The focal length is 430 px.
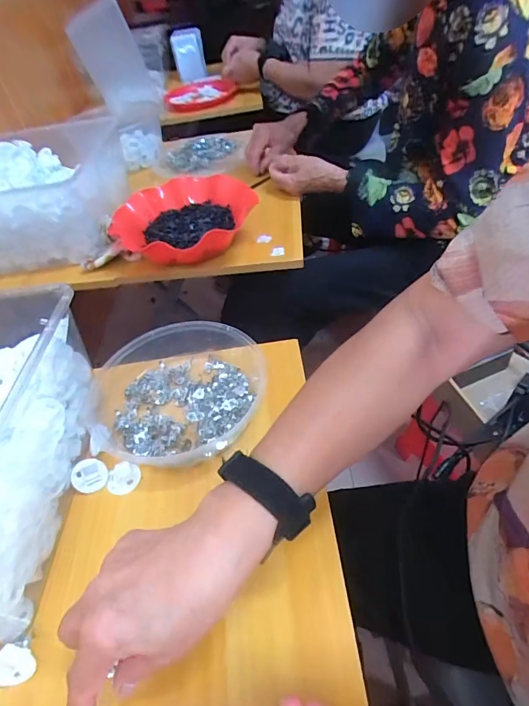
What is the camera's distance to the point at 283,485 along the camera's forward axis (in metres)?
0.263

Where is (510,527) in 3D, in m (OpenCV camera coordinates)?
(0.190, 0.135, 0.329)

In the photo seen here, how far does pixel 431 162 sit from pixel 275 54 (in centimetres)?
79.6

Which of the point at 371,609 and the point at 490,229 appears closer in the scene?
the point at 490,229

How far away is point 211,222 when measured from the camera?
2.323 ft

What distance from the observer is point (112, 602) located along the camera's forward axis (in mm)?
241

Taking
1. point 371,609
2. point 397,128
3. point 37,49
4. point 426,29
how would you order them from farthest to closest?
point 37,49 → point 397,128 → point 426,29 → point 371,609

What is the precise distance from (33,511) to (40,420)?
8.2cm

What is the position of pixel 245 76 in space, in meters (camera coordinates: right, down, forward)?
(-0.061, -0.868, 1.342)

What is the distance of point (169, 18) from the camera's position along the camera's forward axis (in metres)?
1.868

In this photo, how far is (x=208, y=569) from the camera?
0.244 m

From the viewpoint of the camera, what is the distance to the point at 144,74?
1.329 metres

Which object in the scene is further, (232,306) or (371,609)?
(232,306)

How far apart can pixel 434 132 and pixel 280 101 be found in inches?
30.24

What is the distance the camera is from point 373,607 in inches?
18.51

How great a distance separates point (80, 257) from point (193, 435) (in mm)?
440

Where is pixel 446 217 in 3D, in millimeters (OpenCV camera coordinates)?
(288, -213, 675)

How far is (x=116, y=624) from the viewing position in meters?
0.235

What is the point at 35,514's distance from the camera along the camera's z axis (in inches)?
14.10

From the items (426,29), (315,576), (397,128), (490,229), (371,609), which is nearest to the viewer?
(490,229)

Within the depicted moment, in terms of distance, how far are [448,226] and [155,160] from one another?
0.662m

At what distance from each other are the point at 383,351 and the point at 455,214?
48.1 centimetres
